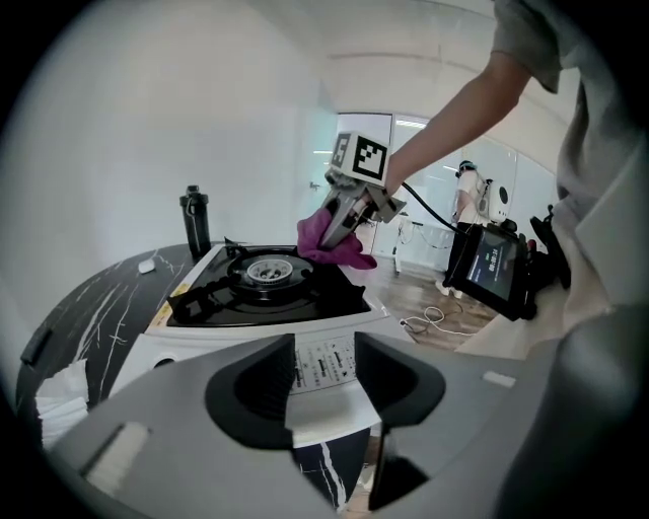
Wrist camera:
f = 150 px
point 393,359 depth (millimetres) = 65
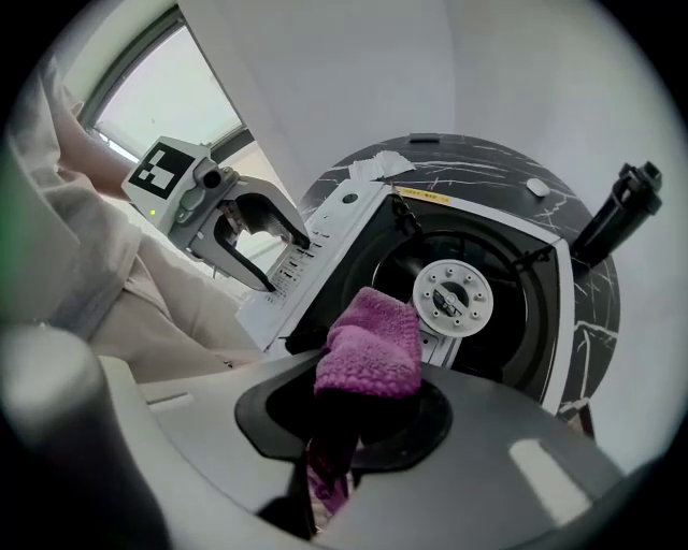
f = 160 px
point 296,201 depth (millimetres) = 766
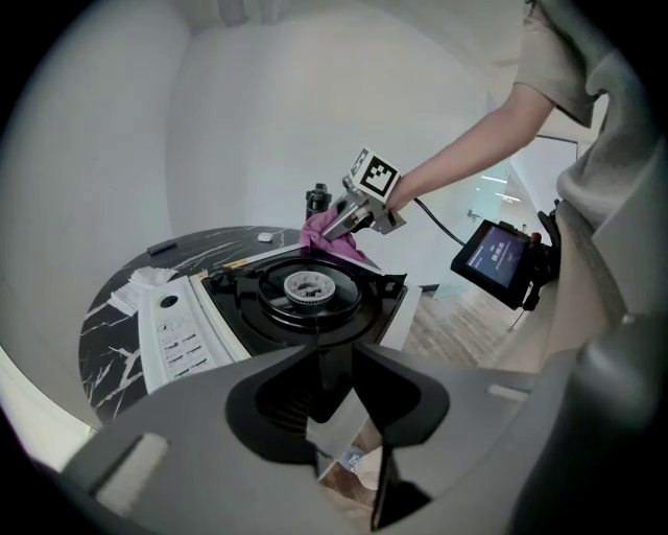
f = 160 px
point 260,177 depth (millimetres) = 789
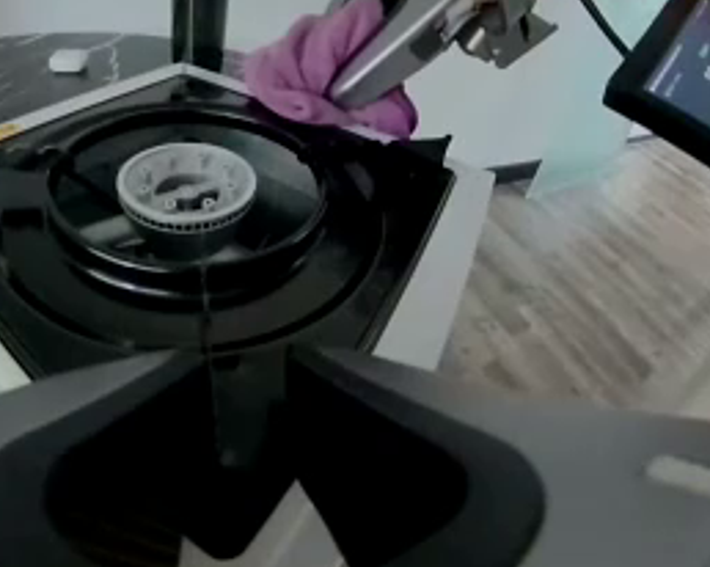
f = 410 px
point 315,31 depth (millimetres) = 223
